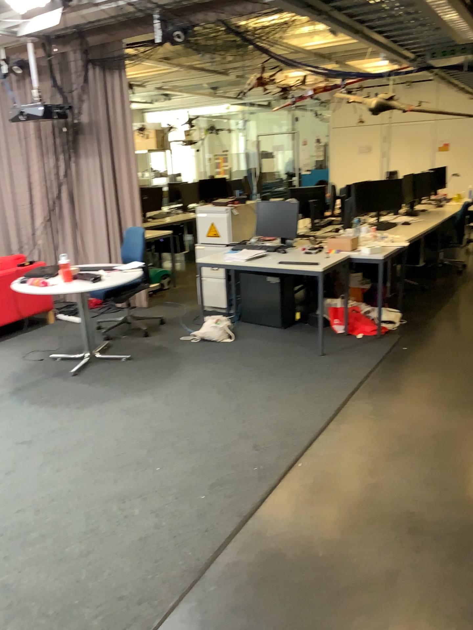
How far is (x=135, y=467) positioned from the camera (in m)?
2.80

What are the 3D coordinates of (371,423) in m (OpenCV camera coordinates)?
(0.81, 0.69, 3.12)

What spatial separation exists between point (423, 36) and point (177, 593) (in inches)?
117

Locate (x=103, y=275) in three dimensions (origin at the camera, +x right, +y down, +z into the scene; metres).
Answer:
(-1.06, -0.26, 4.23)

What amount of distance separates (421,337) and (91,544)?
3.23 m

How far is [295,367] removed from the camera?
4.04m

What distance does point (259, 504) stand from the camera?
8.02ft

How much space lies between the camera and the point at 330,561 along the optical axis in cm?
209

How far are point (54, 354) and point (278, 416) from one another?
2.19 m

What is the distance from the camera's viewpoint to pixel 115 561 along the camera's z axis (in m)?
2.15

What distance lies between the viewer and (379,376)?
3.77m

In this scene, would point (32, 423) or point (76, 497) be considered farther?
point (32, 423)

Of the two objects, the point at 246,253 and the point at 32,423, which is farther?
the point at 246,253

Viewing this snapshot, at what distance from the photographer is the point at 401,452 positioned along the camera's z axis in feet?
9.21

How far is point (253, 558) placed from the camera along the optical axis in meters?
2.12

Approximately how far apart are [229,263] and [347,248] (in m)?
1.09

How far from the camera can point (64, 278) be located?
4152 millimetres

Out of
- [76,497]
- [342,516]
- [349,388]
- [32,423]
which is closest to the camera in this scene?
[342,516]

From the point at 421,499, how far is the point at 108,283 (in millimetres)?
2629

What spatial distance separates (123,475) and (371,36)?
2.70 meters

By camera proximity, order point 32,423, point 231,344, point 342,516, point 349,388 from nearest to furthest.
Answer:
point 342,516
point 32,423
point 349,388
point 231,344

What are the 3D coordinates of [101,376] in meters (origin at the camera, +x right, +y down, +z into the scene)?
(-1.02, 0.52, 4.00)
